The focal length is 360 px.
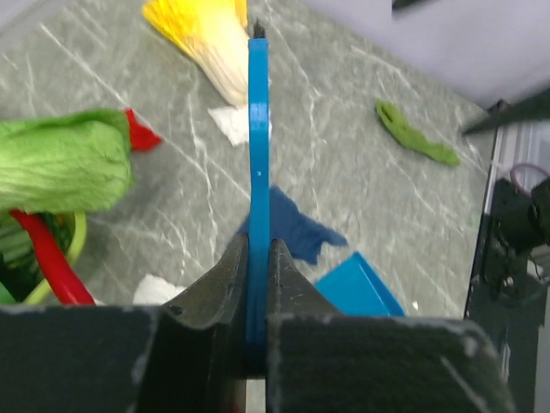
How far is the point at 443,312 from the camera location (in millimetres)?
490

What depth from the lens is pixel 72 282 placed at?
0.293 meters

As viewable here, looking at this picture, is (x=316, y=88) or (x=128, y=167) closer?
(x=128, y=167)

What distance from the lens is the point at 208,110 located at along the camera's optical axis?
1.686 feet

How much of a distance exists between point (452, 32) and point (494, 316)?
482 mm

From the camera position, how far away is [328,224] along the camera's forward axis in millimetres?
496

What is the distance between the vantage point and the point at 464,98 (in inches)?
26.76

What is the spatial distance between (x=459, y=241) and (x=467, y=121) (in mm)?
246

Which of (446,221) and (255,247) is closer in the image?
(255,247)

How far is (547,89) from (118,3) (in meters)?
0.595

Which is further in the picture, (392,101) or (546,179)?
(392,101)

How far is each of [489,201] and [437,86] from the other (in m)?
0.234

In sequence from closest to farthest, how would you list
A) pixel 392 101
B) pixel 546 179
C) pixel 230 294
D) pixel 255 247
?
pixel 230 294, pixel 255 247, pixel 546 179, pixel 392 101

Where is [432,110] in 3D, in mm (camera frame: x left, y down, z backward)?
(-280, -171, -639)

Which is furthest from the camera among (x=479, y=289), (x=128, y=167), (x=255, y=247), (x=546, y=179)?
(x=479, y=289)

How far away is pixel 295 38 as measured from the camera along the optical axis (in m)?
0.618

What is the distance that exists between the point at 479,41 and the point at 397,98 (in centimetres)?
18.1

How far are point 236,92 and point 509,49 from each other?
49.6 centimetres

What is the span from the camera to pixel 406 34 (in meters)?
0.671

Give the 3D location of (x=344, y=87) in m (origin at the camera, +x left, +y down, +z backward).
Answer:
(-0.115, -0.198, -0.603)

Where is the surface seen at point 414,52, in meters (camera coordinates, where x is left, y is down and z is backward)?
(-0.270, -0.297, -0.692)

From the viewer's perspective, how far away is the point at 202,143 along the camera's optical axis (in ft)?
1.614

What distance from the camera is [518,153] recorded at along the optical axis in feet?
2.141
